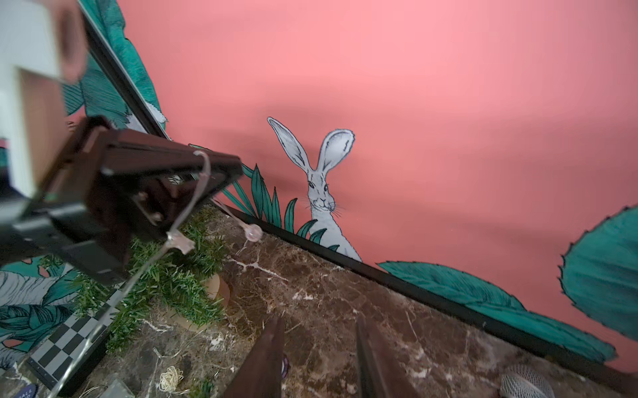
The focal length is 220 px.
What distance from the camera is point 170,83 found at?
1.613ft

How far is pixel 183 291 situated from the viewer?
32.9cm

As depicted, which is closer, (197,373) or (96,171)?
(96,171)

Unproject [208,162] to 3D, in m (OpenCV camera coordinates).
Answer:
(-0.076, -0.028, 0.158)

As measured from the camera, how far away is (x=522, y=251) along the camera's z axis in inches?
11.45

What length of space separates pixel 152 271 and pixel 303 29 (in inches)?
13.68

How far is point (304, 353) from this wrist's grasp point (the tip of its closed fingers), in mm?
351

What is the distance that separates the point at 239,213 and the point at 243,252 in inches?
6.69

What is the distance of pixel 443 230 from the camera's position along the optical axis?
0.339 m

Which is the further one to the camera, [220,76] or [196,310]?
[220,76]

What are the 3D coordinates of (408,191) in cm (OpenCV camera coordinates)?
(13.8, -1.8, 33.1)

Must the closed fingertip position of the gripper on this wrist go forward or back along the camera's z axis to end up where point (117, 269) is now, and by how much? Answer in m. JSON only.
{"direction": "forward", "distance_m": 0.043}

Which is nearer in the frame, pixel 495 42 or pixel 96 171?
pixel 96 171

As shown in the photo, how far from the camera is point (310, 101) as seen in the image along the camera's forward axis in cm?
32.8

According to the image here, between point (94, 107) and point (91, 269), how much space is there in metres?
0.641

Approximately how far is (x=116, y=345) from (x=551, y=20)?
0.594m

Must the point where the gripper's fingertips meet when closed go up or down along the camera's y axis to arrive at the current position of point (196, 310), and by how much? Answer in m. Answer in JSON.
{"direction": "down", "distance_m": 0.109}

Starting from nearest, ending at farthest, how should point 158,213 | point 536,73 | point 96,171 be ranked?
point 96,171 < point 158,213 < point 536,73

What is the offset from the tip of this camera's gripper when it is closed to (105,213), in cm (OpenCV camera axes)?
(-11.6, -4.6, 2.6)

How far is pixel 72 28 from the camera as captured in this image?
11.3cm

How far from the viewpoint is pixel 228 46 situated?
346 millimetres

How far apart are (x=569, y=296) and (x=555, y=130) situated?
22.5 centimetres

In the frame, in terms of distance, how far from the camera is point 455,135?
252 millimetres

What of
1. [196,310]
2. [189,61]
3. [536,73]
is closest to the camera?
[536,73]

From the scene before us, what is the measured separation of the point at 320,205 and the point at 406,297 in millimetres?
232

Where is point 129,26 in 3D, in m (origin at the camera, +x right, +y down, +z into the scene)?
(-0.370, -0.329, 0.441)

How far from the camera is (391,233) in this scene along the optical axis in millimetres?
407
